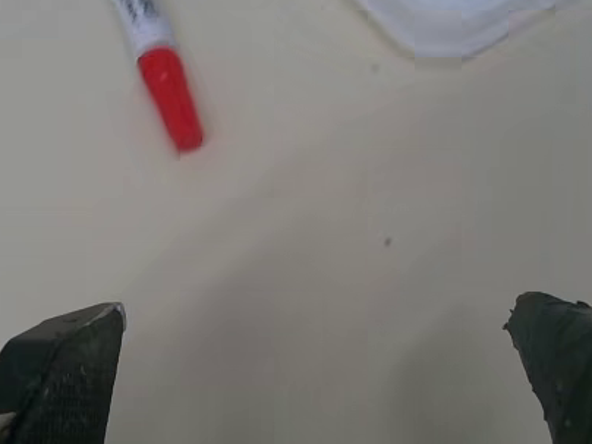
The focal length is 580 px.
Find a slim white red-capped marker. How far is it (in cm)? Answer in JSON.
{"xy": [145, 25], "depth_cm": 18.4}
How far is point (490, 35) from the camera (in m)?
0.180
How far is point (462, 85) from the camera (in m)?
0.175
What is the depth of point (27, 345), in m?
0.075
